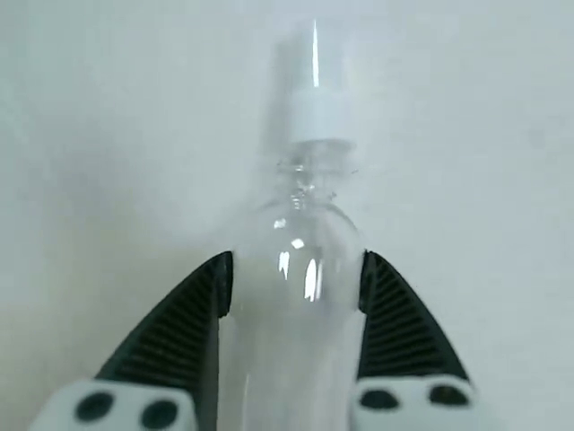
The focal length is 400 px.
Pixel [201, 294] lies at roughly 11.3 cm from the camera.
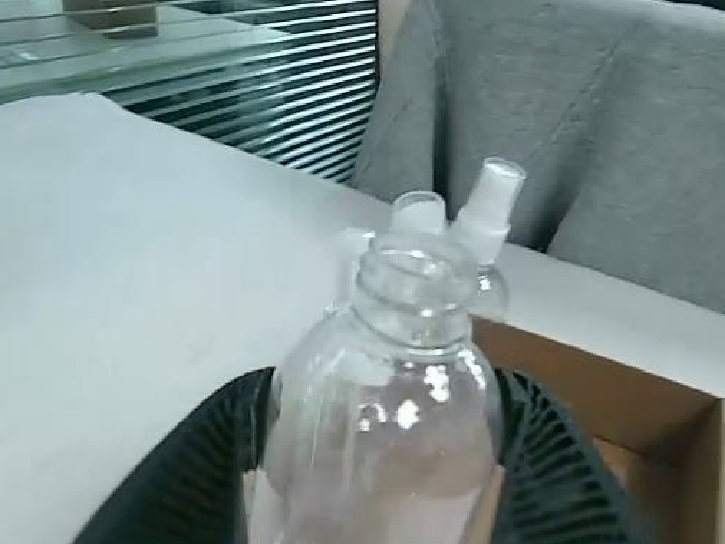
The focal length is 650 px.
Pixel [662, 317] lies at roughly 46.9 cm from the camera.
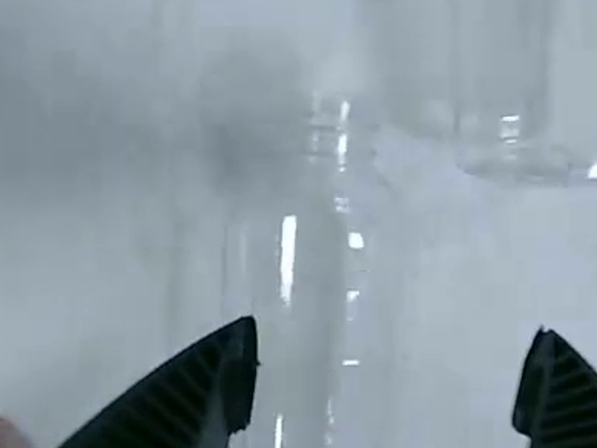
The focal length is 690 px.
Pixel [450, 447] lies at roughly 19.3 cm from the camera.
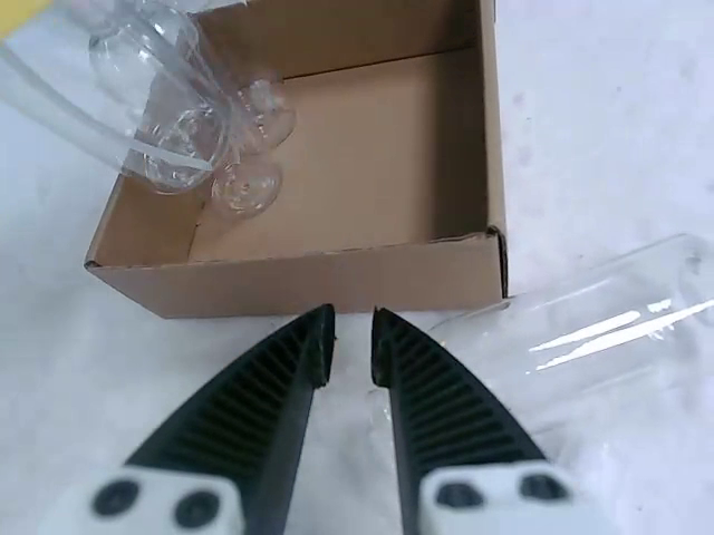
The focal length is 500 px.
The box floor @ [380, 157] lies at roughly 26.3 cm from the camera.
